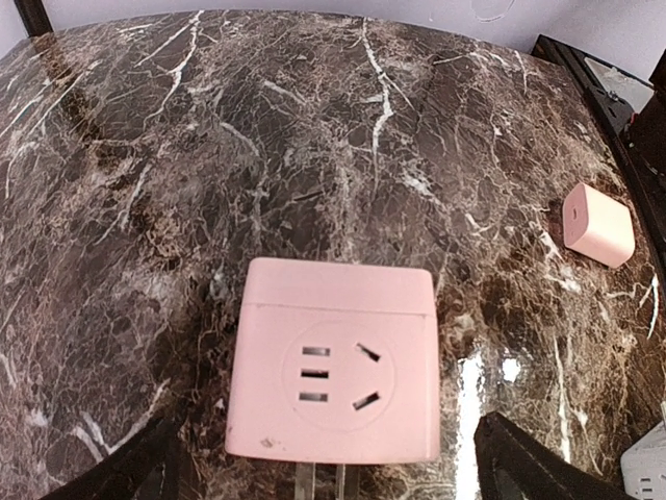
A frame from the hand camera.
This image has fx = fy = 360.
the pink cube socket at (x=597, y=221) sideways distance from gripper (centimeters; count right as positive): 15.7
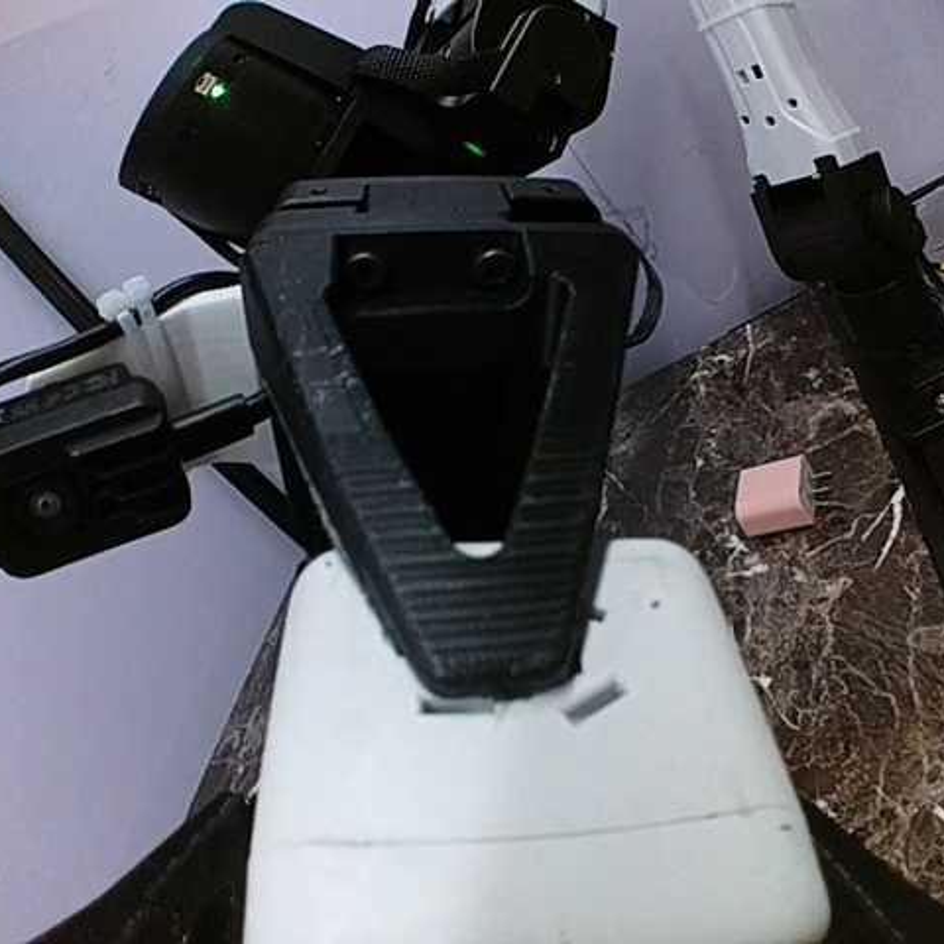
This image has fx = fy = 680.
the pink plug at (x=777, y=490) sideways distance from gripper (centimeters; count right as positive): 16.0
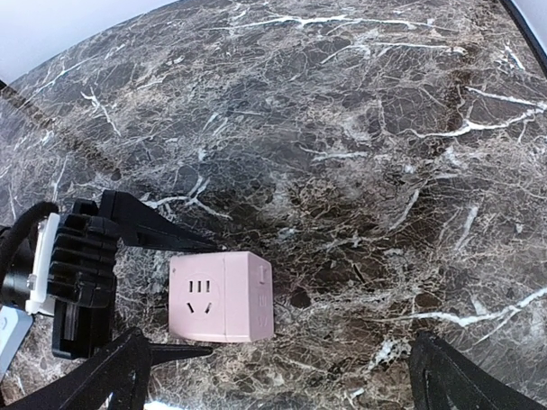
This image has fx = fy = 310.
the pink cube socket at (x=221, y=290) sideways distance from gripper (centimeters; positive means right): -3.8
